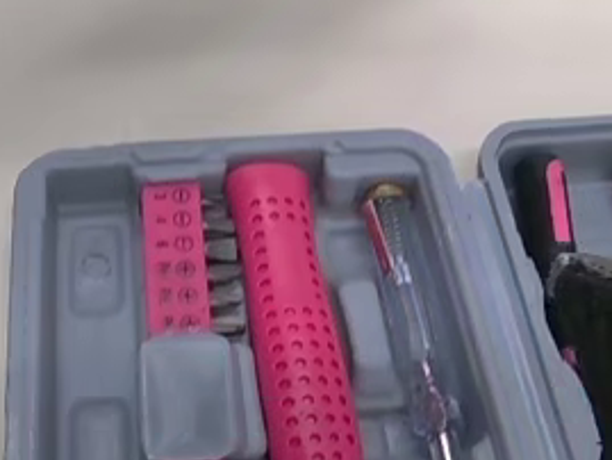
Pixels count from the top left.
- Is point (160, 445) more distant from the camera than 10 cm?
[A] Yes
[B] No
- A
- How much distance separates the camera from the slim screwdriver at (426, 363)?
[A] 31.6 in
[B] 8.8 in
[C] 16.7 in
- B
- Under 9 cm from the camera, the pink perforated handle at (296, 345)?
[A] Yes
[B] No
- B
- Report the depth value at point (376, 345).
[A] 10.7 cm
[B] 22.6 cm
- B
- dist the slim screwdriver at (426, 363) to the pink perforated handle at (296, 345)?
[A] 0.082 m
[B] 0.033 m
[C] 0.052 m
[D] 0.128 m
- B
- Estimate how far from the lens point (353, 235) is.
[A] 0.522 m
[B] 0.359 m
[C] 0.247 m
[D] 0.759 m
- C
